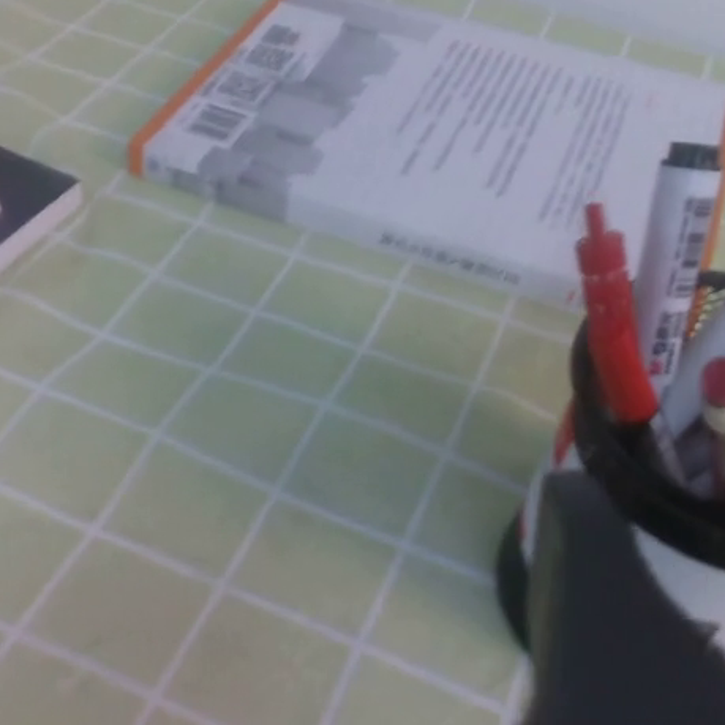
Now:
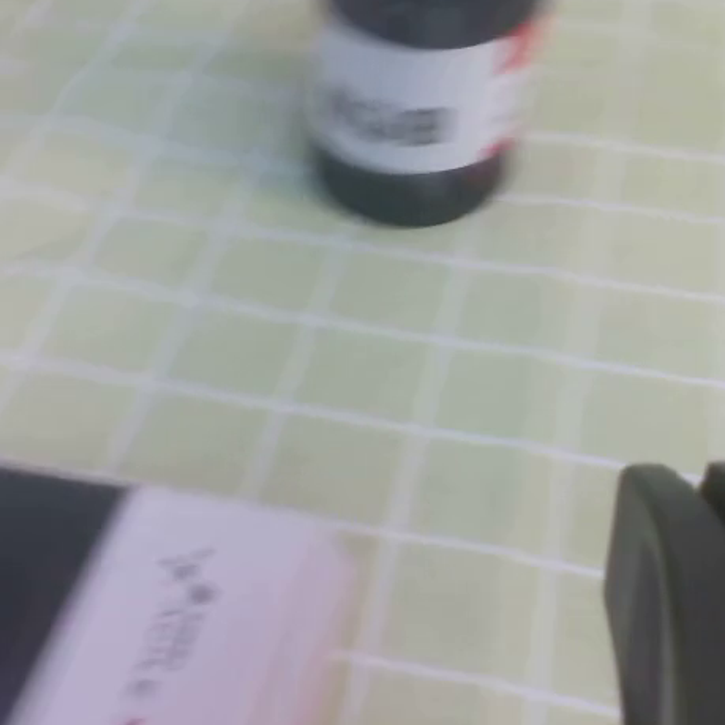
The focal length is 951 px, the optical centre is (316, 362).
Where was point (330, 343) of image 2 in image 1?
out of view
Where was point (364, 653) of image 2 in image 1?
out of view
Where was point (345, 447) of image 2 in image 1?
out of view
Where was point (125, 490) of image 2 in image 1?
out of view
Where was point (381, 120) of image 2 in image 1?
hidden
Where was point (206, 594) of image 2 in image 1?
out of view
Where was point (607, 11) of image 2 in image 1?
out of view
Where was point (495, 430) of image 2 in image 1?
out of view
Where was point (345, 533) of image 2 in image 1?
out of view
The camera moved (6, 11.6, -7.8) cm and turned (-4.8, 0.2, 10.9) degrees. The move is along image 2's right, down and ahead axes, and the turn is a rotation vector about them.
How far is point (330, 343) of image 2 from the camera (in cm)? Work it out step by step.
Match in image 1: out of view, so can't triangulate
Depth ~ 33.6 cm
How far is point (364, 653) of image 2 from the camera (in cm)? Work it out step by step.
Match in image 1: out of view, so can't triangulate
Depth ~ 26.3 cm
